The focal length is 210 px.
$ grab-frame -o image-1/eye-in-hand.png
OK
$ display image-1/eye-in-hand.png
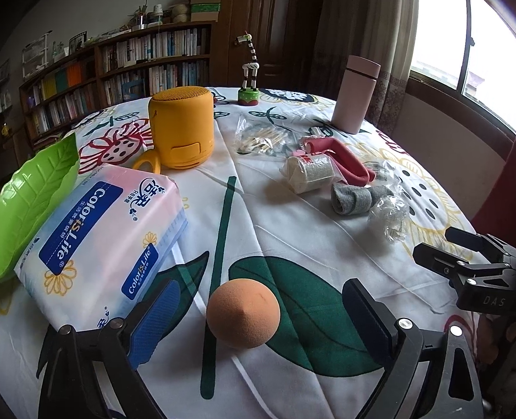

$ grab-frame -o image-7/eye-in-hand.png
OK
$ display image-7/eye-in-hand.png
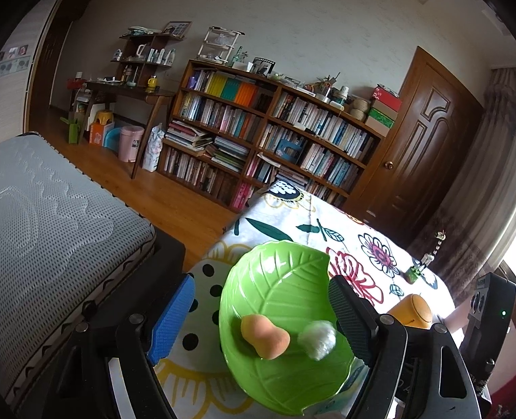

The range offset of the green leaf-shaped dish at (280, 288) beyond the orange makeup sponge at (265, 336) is 10 cm.
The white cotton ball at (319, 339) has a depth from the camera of 18 cm.
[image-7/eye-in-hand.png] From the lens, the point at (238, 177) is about 160 cm away.
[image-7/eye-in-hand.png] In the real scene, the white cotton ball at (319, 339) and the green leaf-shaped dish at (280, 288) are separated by 11 cm, point to point.
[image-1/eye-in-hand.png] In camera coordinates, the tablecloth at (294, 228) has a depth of 17 cm.
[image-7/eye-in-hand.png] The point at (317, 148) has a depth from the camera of 141 cm.
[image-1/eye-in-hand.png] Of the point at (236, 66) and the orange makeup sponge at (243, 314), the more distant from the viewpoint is the point at (236, 66).
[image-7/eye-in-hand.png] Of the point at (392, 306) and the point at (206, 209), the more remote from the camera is the point at (206, 209).
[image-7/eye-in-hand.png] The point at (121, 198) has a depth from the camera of 131 cm.
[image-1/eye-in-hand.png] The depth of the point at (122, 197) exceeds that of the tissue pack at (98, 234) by 2 cm.
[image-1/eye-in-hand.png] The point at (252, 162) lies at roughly 24 cm from the camera.
